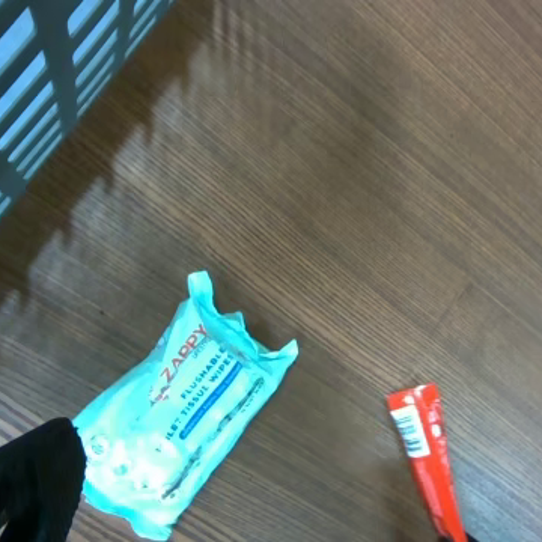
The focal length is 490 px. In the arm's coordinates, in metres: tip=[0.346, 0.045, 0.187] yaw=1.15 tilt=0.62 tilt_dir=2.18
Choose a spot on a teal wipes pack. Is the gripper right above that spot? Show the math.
Teal wipes pack: pixel (161, 428)
Spot straight below the gripper: (212, 354)
Offset right in the image ≈ -0.024 m
Offset up in the image ≈ -0.036 m
Image right, in the arm's axes = (cos(yaw), sin(yaw)) = (cos(1.15), sin(1.15)) = (0.408, 0.913)
Image up, in the arm's axes = (-sin(yaw), cos(yaw)) = (-0.913, 0.408)
Move = offset right × image right + offset up × image up = -0.024 × (0.408, 0.913) + (-0.036) × (-0.913, 0.408) = (0.023, -0.037) m
Target = tip + move = (0.346, 0.045) + (0.023, -0.037) = (0.369, 0.008) m
Distance to move = √(0.023² + (-0.037)²) = 0.044 m
Lined up (within 0.02 m)? 0.044 ≥ 0.02, so no
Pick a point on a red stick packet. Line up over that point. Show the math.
Red stick packet: pixel (414, 404)
Spot straight below the gripper: (212, 354)
Offset right in the image ≈ 0.138 m
Offset up in the image ≈ -0.039 m
Image right, in the arm's axes = (cos(yaw), sin(yaw)) = (cos(1.15), sin(1.15)) = (0.408, 0.913)
Image up, in the arm's axes = (-sin(yaw), cos(yaw)) = (-0.913, 0.408)
Move = offset right × image right + offset up × image up = 0.138 × (0.408, 0.913) + (-0.039) × (-0.913, 0.408) = (0.092, 0.110) m
Target = tip + move = (0.346, 0.045) + (0.092, 0.110) = (0.438, 0.155) m
Distance to move = √(0.092² + 0.110²) = 0.143 m
Already lined up (within 0.02 m)? 0.143 ≥ 0.02, so no
